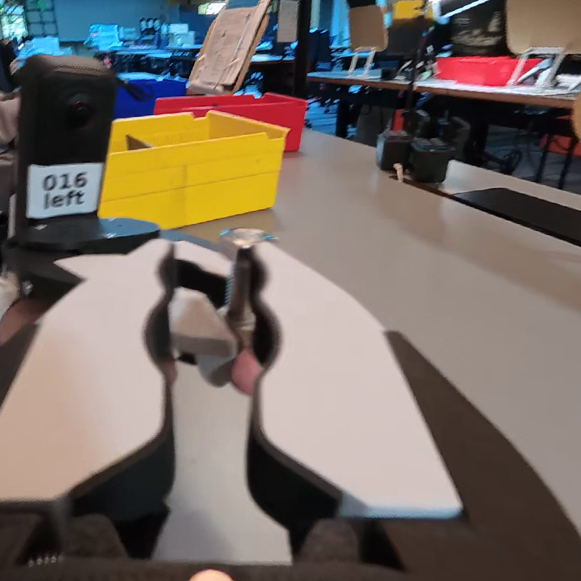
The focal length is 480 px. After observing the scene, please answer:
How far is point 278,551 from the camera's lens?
221 millimetres

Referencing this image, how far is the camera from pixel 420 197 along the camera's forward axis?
2.316ft

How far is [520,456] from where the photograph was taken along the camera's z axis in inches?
3.11

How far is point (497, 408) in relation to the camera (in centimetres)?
32.1

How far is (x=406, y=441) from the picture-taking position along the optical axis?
0.08 meters

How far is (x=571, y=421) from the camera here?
31.7 cm

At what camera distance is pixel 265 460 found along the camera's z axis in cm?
7.3

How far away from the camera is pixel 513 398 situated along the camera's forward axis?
0.33m

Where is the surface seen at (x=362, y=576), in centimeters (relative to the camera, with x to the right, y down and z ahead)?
(0.7, 3.2, 5.6)

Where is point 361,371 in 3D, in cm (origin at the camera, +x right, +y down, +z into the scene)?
(1.2, 1.5, 9.0)

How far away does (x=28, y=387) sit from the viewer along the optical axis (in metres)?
0.07
